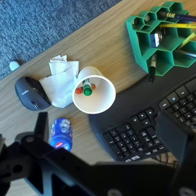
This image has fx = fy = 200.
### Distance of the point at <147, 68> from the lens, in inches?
16.8 in

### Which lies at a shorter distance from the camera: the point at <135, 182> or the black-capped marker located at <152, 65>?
the point at <135, 182>

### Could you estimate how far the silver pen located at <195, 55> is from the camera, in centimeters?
42.6 cm

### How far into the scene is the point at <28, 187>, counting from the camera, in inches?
26.1 in

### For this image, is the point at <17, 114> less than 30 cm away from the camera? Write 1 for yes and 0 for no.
0

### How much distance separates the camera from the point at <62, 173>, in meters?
0.081 m

